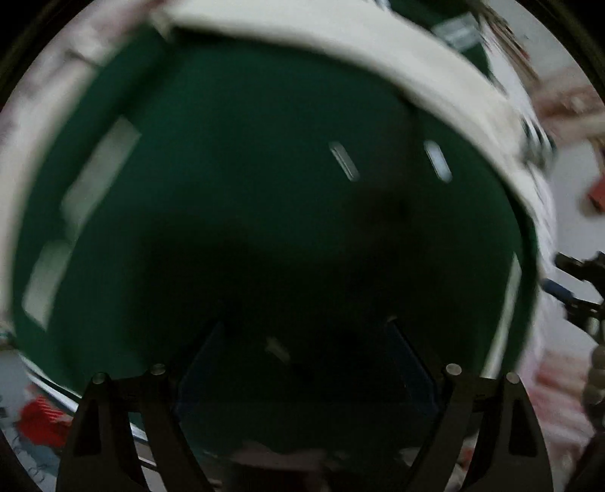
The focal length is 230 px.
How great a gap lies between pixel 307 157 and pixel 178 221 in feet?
0.29

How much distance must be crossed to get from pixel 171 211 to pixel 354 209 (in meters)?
0.11

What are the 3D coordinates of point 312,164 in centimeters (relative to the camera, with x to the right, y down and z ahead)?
(0.3, -5.9, 13.8)

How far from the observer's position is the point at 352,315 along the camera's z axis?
0.14 metres

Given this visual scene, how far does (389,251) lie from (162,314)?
0.15 meters

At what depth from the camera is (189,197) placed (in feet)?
0.40

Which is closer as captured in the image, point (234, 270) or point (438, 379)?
point (438, 379)

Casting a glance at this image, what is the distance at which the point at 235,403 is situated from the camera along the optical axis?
12.8 centimetres

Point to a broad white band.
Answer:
(378, 64)

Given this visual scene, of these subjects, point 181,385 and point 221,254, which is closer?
point 181,385

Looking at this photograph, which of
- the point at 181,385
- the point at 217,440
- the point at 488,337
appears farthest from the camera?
the point at 488,337

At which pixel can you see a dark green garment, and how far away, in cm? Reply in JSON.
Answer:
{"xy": [265, 189], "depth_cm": 13.2}

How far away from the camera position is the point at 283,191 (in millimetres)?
134

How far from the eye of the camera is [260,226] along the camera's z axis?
132 mm

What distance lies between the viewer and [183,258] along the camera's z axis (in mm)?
123

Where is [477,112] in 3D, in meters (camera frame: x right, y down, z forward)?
(0.234, -0.200, 0.206)

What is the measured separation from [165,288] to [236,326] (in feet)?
0.16

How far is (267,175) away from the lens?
13.2cm

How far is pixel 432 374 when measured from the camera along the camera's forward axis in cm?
6.9
